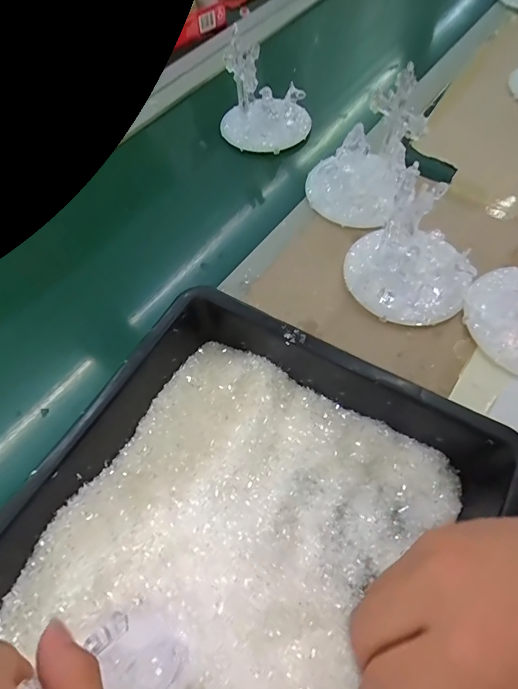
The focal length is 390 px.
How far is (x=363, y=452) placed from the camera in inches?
12.06

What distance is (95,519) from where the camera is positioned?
27.5cm

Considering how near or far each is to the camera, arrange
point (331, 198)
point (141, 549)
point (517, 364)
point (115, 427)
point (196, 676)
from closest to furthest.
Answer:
1. point (196, 676)
2. point (141, 549)
3. point (115, 427)
4. point (517, 364)
5. point (331, 198)

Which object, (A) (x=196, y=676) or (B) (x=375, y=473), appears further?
(B) (x=375, y=473)

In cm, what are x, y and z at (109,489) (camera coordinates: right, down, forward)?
(-11.1, 10.8, 29.0)

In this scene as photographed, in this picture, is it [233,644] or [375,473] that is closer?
[233,644]

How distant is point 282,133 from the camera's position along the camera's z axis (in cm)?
55.0

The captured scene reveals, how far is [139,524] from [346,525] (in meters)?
0.15

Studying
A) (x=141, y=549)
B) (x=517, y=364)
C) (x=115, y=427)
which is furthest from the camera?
(x=517, y=364)

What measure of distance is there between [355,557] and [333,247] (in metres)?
0.31

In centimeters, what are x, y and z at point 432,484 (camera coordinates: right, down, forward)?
(12.9, 10.4, 28.9)

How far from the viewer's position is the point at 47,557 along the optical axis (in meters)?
0.26

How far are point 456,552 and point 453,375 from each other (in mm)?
219

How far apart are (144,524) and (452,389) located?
28.7 centimetres

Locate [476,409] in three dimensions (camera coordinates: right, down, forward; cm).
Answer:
(19.9, 6.0, 35.7)

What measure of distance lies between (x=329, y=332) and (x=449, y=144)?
742mm

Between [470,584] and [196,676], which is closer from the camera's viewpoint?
[470,584]

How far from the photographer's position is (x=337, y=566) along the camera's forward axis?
284 millimetres

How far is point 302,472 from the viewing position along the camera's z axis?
31.6 cm

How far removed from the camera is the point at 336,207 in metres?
0.47

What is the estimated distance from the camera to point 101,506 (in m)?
0.28

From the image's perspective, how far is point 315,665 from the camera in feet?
0.78

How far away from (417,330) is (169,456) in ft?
0.87
